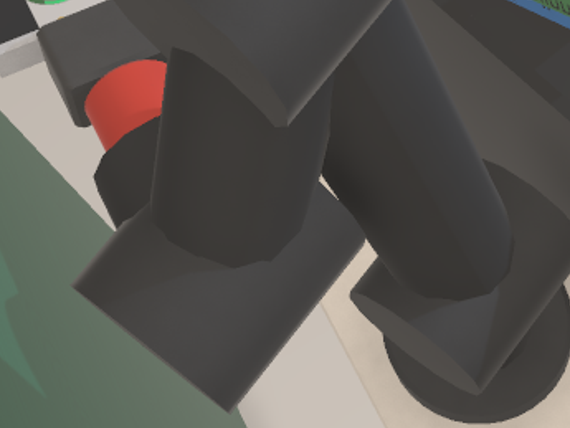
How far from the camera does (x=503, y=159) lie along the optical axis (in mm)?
834

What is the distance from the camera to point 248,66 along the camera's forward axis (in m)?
0.459

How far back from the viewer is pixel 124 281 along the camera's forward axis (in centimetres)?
55.7

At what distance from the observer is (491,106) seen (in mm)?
771

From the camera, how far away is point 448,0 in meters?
0.717

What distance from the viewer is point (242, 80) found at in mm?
483

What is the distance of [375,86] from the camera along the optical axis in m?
0.528

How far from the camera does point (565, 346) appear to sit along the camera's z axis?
0.814 meters
